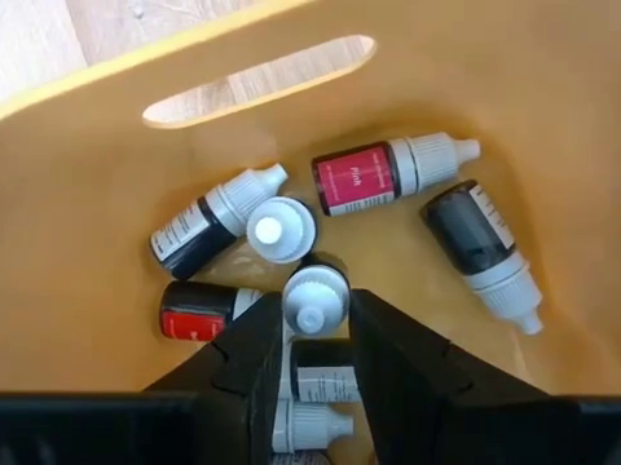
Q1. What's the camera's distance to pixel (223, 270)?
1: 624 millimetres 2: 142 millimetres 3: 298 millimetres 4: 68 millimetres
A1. 2

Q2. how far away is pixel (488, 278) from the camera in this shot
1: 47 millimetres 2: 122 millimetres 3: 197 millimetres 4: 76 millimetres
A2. 2

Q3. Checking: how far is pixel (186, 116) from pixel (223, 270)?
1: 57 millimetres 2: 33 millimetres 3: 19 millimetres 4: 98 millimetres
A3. 1

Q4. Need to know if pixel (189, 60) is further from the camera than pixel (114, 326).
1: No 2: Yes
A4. 1

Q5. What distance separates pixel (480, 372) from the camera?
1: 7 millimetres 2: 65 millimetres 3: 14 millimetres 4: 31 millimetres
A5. 2

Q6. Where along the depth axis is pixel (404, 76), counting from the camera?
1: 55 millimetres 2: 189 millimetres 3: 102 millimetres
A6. 3

